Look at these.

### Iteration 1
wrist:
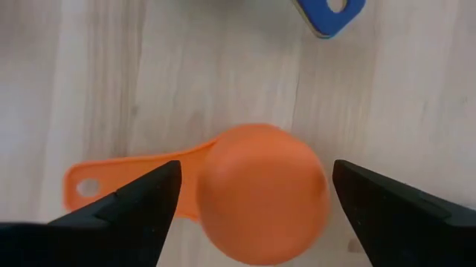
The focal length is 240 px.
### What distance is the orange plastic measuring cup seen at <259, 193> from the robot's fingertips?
~0.9cm


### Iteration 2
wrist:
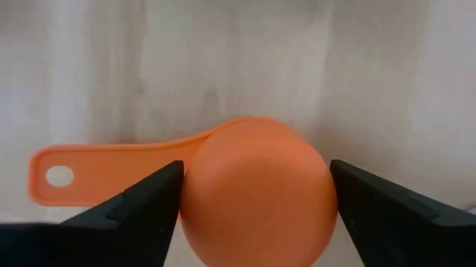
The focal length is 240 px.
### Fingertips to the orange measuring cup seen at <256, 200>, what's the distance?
~2.4cm

